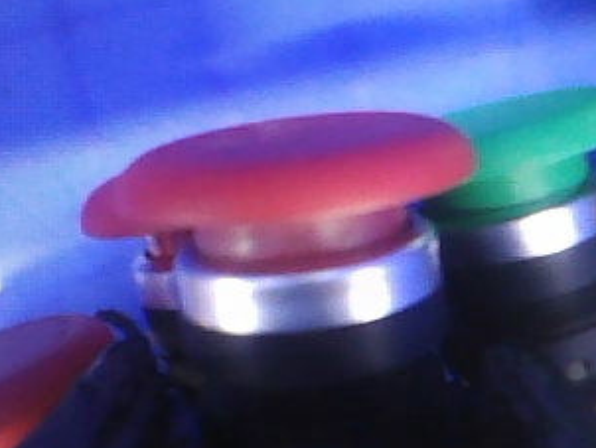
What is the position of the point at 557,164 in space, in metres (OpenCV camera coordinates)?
(0.034, -0.008, 0.124)

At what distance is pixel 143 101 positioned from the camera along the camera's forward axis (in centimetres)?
15.4

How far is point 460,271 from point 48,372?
0.06 meters

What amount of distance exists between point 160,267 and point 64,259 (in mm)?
42

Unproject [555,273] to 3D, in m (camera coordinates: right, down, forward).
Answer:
(0.034, 0.006, 0.127)

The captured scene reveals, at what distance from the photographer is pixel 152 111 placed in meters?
0.15

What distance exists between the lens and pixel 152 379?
0.11m

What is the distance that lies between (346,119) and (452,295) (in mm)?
33

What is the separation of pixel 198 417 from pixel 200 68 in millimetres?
62

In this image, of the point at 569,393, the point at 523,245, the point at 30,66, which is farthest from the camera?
the point at 30,66

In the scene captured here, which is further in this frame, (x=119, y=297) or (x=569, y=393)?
(x=119, y=297)

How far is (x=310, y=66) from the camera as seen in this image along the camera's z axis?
0.15m

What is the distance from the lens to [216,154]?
4.01 inches

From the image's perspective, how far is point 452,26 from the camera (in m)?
0.15

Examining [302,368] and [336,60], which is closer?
[302,368]

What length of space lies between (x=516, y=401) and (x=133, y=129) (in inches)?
3.18

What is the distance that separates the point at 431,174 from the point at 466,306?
0.118 feet

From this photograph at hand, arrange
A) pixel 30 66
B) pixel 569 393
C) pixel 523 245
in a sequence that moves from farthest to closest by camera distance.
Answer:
1. pixel 30 66
2. pixel 523 245
3. pixel 569 393

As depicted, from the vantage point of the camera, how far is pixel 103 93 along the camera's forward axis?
154 mm

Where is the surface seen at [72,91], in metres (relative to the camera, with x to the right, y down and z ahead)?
(-0.036, -0.021, 0.154)

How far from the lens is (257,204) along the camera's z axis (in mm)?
96

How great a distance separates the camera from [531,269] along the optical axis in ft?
0.42

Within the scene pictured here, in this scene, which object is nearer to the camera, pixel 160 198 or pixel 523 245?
pixel 160 198
